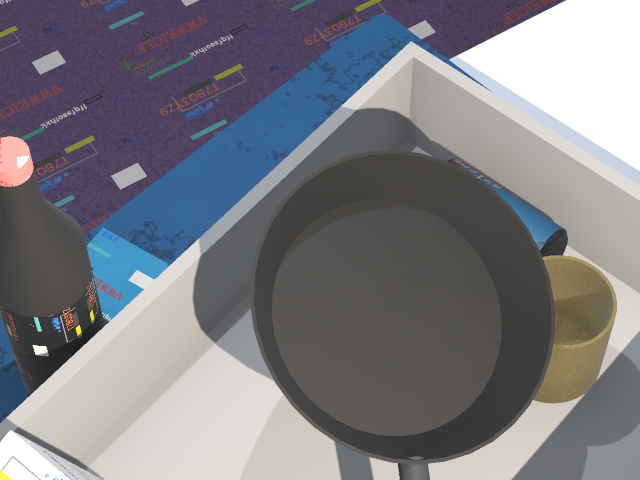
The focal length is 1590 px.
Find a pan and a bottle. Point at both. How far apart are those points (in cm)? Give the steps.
Pan: pixel (402, 308), depth ≈ 122.6 cm
Bottle: pixel (41, 273), depth ≈ 114.5 cm
Offset across the image ≈ 26.5 cm
Depth offset = 122.6 - 114.5 = 8.1 cm
Straight-line distance = √(offset across the image² + depth offset²) = √(26.5² + 8.1²) = 27.7 cm
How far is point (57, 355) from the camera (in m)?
1.231
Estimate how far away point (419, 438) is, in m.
1.194
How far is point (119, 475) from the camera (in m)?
1.271
